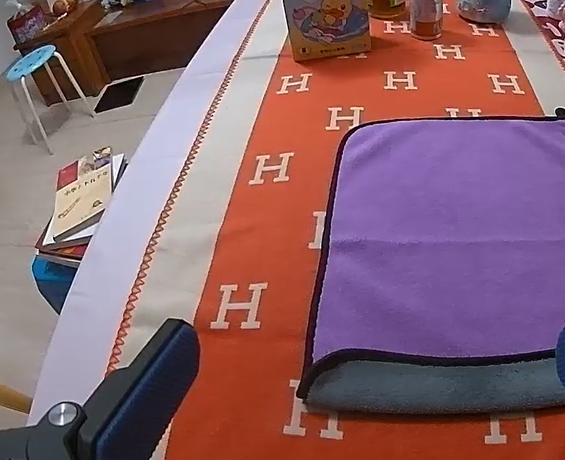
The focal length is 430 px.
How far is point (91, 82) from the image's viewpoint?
231.8 cm

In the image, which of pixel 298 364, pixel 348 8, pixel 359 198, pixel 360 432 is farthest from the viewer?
pixel 348 8

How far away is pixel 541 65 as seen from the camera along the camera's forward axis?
1.738ft

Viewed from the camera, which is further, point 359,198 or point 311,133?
point 311,133

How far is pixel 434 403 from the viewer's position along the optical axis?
28.4cm

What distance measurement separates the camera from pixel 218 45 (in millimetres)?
742

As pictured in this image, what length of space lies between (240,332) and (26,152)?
2.396 m

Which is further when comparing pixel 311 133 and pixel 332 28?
pixel 332 28

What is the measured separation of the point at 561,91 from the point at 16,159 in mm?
2615

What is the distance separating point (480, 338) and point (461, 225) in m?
0.119

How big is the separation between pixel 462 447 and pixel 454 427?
0.058 ft

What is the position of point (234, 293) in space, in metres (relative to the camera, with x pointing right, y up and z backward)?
(-0.046, -0.059, -0.400)

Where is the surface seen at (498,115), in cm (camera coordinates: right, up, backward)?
(26.8, 14.5, -47.8)

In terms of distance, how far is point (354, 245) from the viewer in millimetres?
398

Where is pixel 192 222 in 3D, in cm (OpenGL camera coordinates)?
(-10.0, 0.7, -46.9)

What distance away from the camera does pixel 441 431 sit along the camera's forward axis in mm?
280

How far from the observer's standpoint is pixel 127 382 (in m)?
0.088

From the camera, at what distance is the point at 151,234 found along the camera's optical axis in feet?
1.548

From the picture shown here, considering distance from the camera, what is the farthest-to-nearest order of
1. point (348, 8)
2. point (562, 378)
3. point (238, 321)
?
point (348, 8) → point (238, 321) → point (562, 378)

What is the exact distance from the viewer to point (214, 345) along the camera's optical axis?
371 mm

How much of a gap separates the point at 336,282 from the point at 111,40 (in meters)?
2.421

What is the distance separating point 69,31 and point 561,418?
2.619 metres

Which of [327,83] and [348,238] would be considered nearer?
[348,238]
